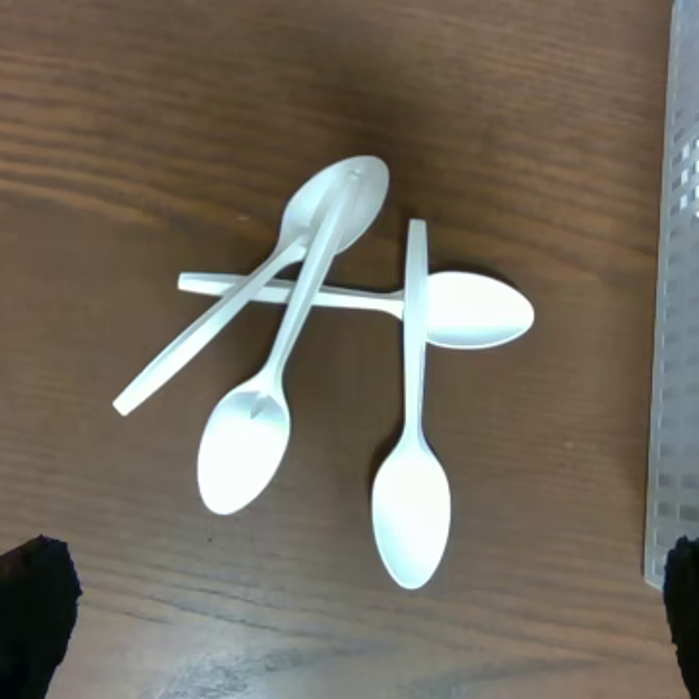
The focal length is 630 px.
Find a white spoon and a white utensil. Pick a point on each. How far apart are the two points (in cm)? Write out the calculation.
White spoon: pixel (408, 488), depth ≈ 28.4 cm
White utensil: pixel (482, 313), depth ≈ 30.1 cm
Offset across the image ≈ 8.8 cm
Depth offset = 30.1 - 28.4 = 1.7 cm
Straight-line distance = √(offset across the image² + depth offset²) = √(8.8² + 1.7²) = 9.0 cm
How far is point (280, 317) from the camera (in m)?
0.30
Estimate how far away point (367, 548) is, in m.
0.29
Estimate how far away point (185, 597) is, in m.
0.28
